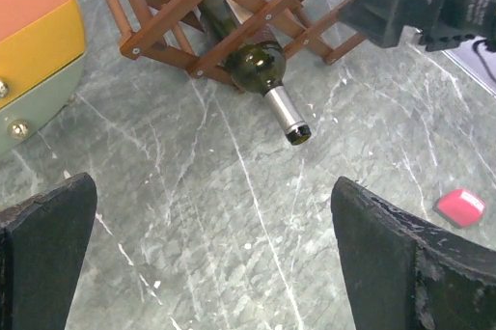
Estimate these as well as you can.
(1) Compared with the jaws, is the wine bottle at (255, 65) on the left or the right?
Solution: right
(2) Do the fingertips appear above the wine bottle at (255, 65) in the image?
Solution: no
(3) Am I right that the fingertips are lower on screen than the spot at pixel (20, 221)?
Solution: no
